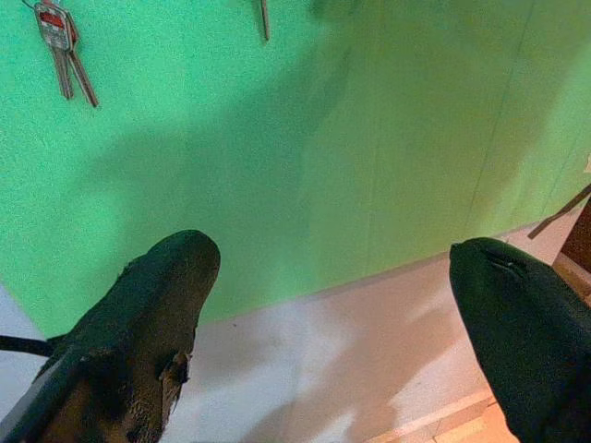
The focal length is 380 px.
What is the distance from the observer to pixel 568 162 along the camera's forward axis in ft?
1.357

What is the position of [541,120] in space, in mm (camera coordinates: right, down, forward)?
(233, -97, 359)

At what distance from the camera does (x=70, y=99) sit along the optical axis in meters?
0.210

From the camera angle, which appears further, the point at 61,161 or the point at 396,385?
the point at 396,385

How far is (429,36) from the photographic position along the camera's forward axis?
0.268 m

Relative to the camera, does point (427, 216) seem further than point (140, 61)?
Yes

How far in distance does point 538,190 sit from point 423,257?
153 mm

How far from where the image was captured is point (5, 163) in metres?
0.217

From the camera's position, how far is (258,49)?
23.2 centimetres

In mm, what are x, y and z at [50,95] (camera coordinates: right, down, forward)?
(-137, -69, 206)

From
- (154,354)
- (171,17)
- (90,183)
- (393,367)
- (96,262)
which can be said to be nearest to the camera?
(154,354)

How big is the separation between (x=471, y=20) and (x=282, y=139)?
163mm

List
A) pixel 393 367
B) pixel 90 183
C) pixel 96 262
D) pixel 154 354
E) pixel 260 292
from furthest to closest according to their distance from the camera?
pixel 393 367 > pixel 260 292 > pixel 96 262 > pixel 90 183 > pixel 154 354

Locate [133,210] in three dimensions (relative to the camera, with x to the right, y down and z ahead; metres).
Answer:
(-0.116, -0.007, 0.263)

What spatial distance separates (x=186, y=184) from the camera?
26.7 centimetres

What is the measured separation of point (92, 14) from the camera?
0.192 m

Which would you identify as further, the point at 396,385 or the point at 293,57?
the point at 396,385

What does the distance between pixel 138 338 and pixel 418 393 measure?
713 mm

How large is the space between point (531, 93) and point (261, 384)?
418mm

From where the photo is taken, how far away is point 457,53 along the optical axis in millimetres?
284

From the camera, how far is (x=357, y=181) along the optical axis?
0.319 metres

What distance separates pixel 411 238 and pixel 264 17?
0.258 meters

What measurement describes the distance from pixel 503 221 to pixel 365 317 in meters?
0.195
